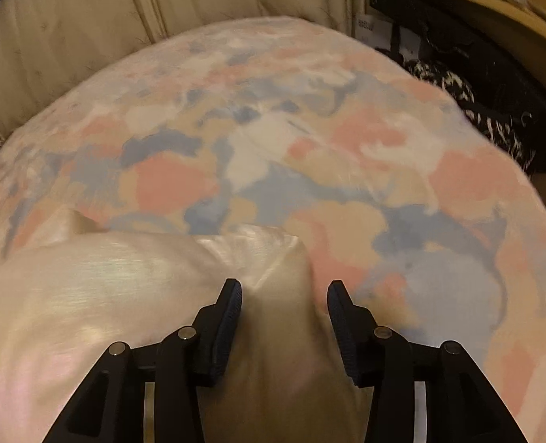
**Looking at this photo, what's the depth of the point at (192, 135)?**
0.313 meters

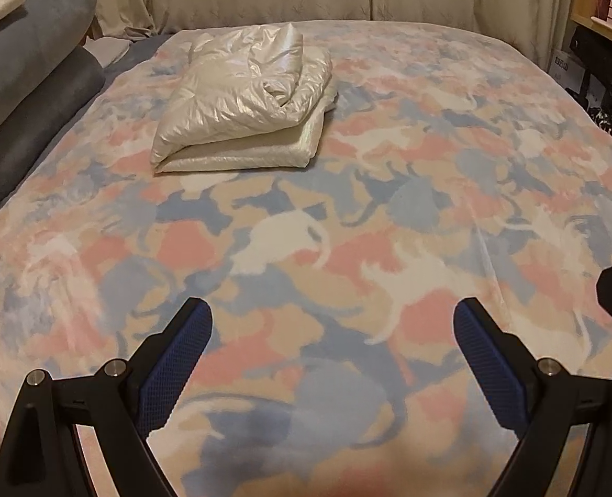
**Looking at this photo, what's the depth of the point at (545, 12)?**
0.909 meters

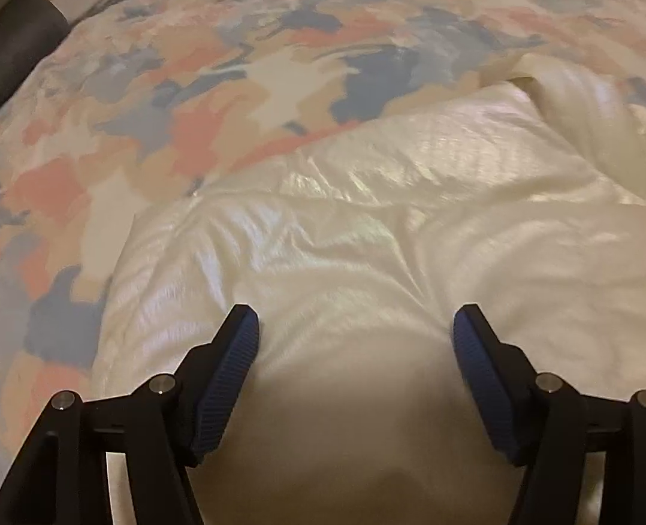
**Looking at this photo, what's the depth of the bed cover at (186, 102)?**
0.344 meters

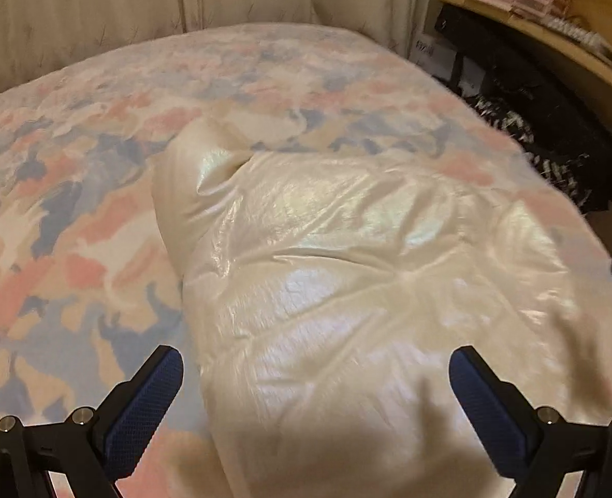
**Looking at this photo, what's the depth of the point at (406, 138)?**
0.552 meters

